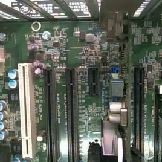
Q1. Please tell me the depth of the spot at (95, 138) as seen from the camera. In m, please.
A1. The distance from the camera to the spot at (95, 138) is 0.225 m.

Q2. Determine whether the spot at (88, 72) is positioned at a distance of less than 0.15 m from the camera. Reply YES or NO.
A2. NO

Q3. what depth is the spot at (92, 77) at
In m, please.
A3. The depth of the spot at (92, 77) is 0.216 m.

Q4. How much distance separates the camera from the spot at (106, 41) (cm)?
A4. The spot at (106, 41) is at a depth of 21.6 cm.

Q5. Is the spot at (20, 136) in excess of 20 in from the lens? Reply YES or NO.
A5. NO

